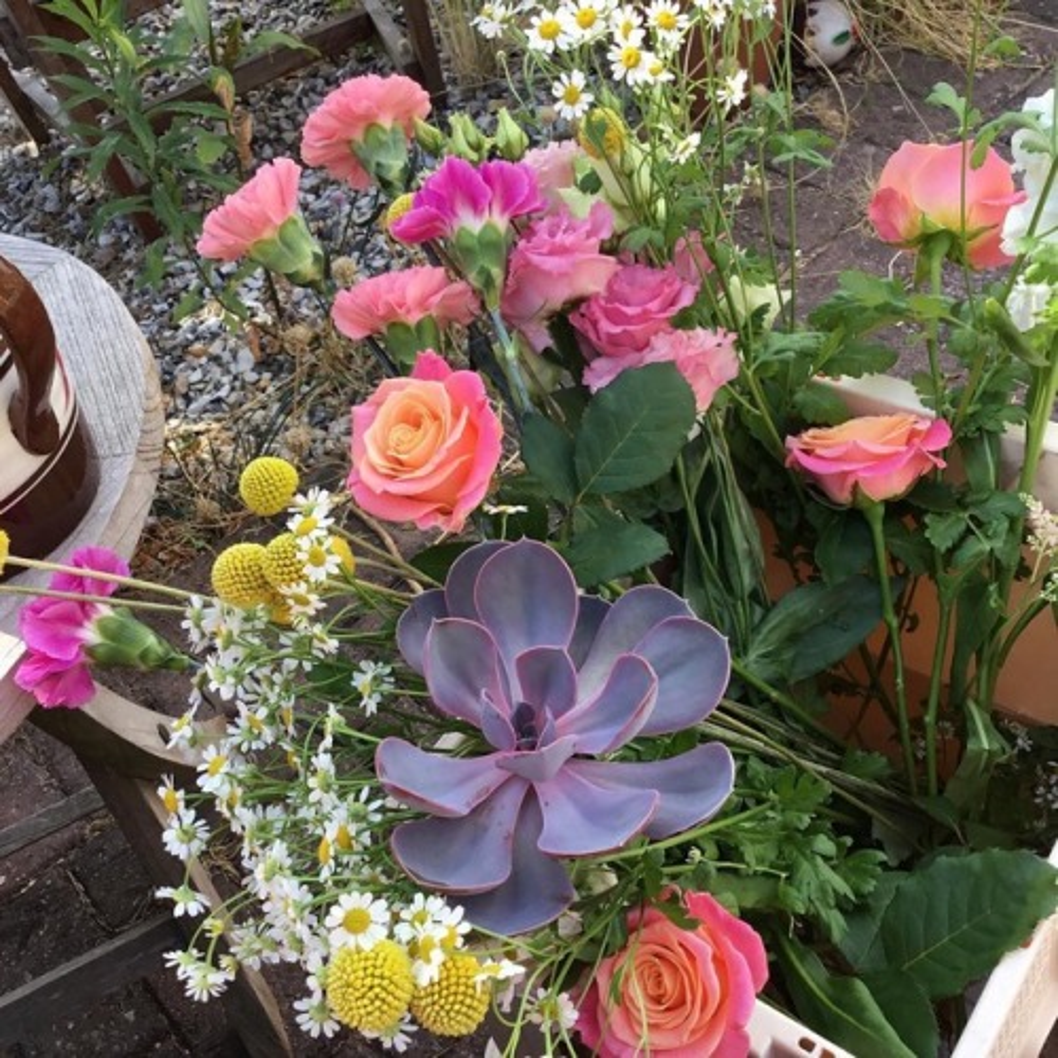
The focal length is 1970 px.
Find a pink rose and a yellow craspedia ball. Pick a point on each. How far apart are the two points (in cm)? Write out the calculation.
Pink rose: pixel (426, 447), depth: about 76.8 cm
Yellow craspedia ball: pixel (371, 987), depth: about 74.5 cm
Difference across the image: about 20.6 cm
Depth difference = 76.8 - 74.5 = 2.3 cm
Straight-line distance = sqrt(difference across the image^2 + depth difference^2) = sqrt(20.6^2 + 2.3^2) = 20.7 cm
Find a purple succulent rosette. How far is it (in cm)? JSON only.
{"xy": [549, 731], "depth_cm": 80.1}
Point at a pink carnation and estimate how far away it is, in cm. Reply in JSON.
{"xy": [66, 633], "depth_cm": 85.7}
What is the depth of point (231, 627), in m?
0.85
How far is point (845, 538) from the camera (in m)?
0.96
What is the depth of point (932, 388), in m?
0.93
